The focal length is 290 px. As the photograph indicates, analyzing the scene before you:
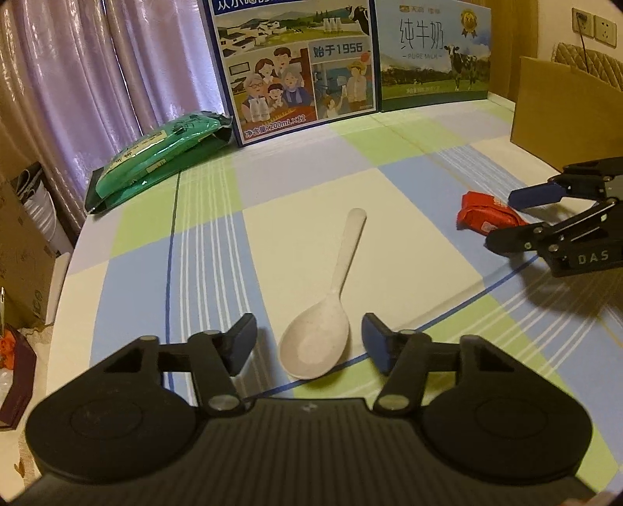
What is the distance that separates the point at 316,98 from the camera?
0.37 meters

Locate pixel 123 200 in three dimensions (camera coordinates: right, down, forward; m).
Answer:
(-0.239, -0.063, 0.315)

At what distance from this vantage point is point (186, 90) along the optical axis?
1.03 m

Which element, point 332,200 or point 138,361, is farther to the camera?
point 332,200

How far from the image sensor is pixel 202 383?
0.219 feet

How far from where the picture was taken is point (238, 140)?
36.4 centimetres

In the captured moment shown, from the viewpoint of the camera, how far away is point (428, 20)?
1.055 feet

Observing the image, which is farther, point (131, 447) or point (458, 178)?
point (458, 178)

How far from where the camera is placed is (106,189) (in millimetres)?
296

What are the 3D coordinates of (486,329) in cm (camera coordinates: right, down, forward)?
(11.1, 5.0, 15.3)

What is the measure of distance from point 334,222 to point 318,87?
0.759 feet

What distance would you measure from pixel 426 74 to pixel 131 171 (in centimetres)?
46.5

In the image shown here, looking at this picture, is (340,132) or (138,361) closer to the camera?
(138,361)

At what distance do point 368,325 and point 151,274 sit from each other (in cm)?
18.6

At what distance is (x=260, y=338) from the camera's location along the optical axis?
0.563 feet

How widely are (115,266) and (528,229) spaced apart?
13.60 inches

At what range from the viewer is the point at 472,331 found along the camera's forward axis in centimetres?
15.4
